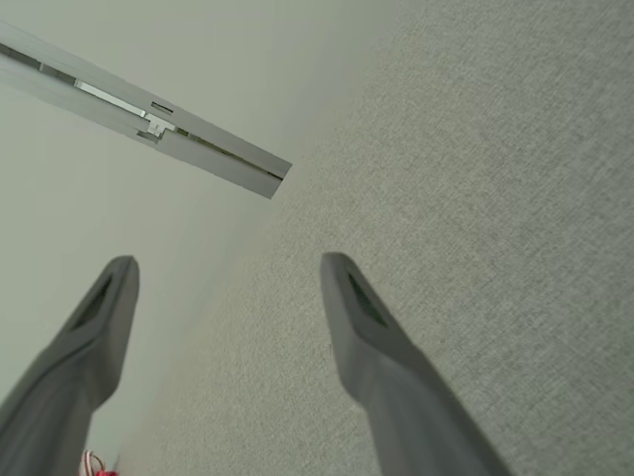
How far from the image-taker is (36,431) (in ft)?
0.20

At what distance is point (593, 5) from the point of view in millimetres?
225

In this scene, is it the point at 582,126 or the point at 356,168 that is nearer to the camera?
the point at 582,126

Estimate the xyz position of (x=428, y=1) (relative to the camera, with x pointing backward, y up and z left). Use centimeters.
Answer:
(-35.3, 17.3, -8.0)

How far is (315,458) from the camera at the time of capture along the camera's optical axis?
25.5 cm

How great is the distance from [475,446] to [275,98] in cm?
69.8

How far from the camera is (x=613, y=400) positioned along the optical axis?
0.16m

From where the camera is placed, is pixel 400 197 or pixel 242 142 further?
pixel 242 142

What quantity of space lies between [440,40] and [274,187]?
0.51 metres

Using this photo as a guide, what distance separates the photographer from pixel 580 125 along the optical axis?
20.7 centimetres

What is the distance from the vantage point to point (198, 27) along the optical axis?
0.63 m

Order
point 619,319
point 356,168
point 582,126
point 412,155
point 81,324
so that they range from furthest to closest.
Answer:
point 356,168 → point 412,155 → point 582,126 → point 619,319 → point 81,324

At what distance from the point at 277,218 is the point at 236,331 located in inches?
4.40

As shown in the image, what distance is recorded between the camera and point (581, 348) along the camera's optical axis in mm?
177

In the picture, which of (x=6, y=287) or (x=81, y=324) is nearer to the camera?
(x=81, y=324)

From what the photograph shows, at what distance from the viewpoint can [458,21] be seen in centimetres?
30.5

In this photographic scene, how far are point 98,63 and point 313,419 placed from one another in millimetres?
592

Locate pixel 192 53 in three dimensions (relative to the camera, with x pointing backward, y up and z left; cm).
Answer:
(-64.4, 27.3, 18.1)

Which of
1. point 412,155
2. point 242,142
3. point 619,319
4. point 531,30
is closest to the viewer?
point 619,319

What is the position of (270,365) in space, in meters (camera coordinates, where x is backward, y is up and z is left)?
(-0.323, -0.091, 0.033)

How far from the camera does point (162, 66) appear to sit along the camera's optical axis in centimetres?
64.2

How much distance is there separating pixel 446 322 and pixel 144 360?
0.88 meters

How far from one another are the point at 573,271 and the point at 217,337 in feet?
1.04
